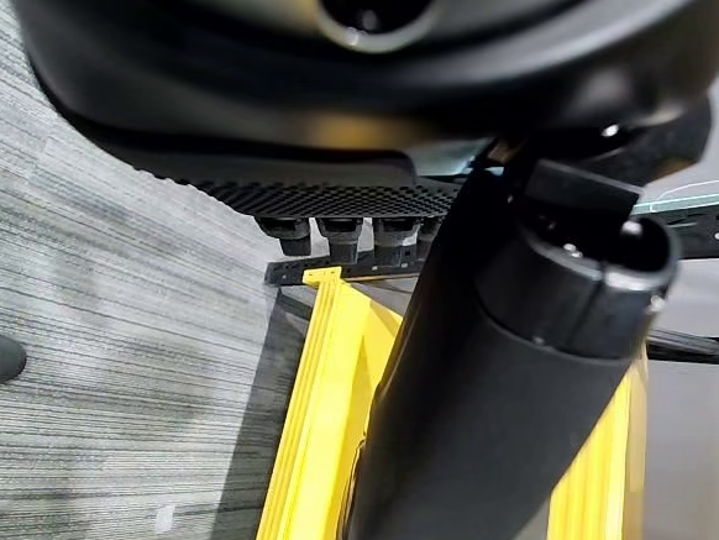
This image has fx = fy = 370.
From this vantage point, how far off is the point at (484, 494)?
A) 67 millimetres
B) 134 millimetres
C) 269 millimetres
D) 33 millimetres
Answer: A) 67 millimetres
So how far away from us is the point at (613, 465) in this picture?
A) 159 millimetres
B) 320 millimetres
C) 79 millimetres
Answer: B) 320 millimetres
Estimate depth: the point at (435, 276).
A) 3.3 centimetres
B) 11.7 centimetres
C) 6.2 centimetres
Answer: C) 6.2 centimetres
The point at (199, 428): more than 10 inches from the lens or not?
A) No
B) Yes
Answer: B) Yes
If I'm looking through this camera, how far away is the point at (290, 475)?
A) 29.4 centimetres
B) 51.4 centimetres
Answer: B) 51.4 centimetres
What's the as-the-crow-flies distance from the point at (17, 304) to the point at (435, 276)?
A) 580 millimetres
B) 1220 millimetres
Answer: A) 580 millimetres
